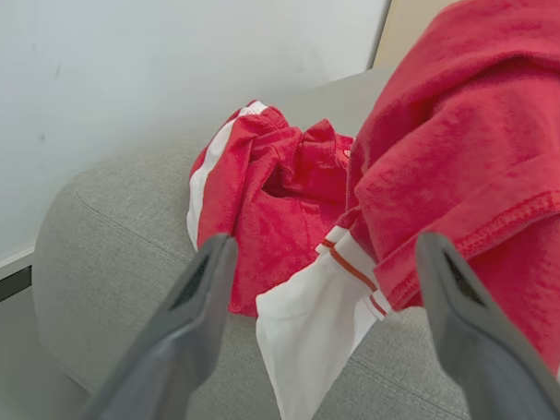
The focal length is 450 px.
Question: How far into the scene is the point at 11,24, counting from the camera? In millimeters, please. Answer in a sentence.
Answer: Along the camera's viewing axis, the point at 11,24 is 580 millimetres out.

Question: Of the point at 140,142 and the point at 198,325, which has the smaller depth? Answer in a sentence.
Answer: From the camera's viewpoint, the closer of the point at 140,142 and the point at 198,325 is the point at 198,325.

Question: Compute the depth of the point at 185,207 in camera coordinates. In millimeters, please. Answer in a sentence.
Answer: The camera sees the point at 185,207 at a depth of 459 millimetres.

Question: Which one is closer up, the point at 351,400 or the point at 27,50? Answer in a sentence.
Answer: For the point at 351,400 versus the point at 27,50, closer to the camera is the point at 351,400.

